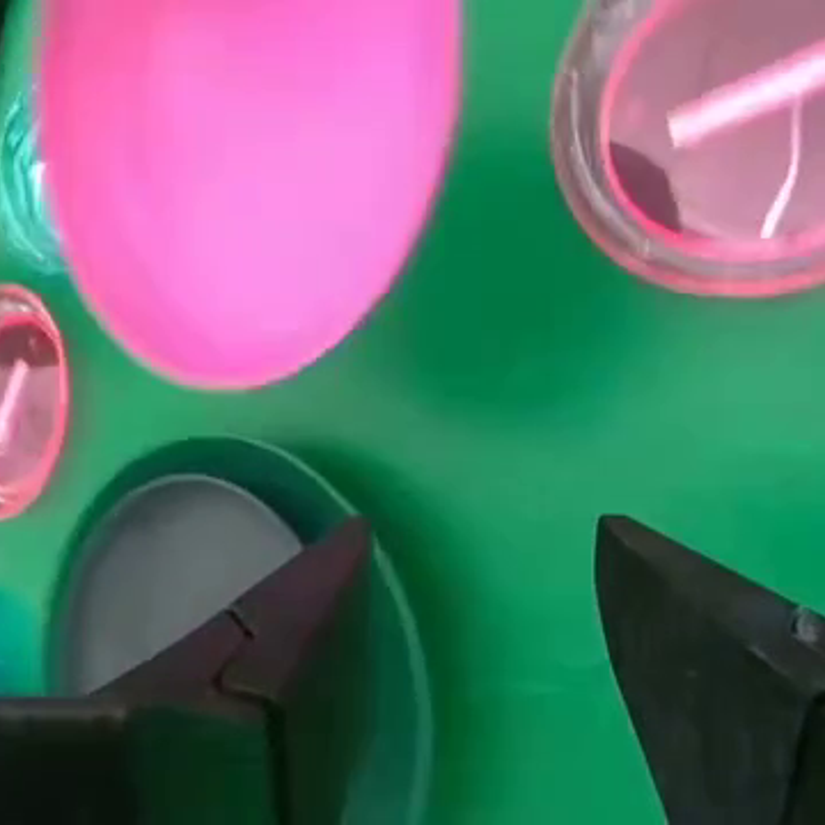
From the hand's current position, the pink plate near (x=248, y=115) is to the left.
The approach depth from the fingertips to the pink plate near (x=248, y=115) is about eighteen centimetres.
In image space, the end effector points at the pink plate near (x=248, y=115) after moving up.
